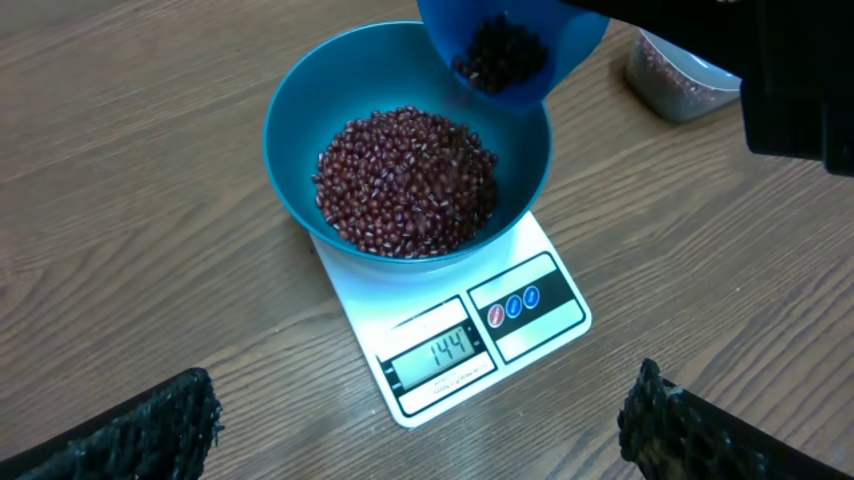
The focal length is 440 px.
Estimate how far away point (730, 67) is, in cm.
10.2
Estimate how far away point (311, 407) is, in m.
0.283
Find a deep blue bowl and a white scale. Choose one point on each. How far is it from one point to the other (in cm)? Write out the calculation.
Deep blue bowl: pixel (288, 147), depth ≈ 26.7 cm
White scale: pixel (367, 307), depth ≈ 29.0 cm
Difference in the image plane ≈ 11.2 cm
Depth difference = 29.0 - 26.7 = 2.3 cm
Distance = √(difference in the image plane² + depth difference²) = √(11.2² + 2.3²) = 11.4 cm
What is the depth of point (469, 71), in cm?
21.5
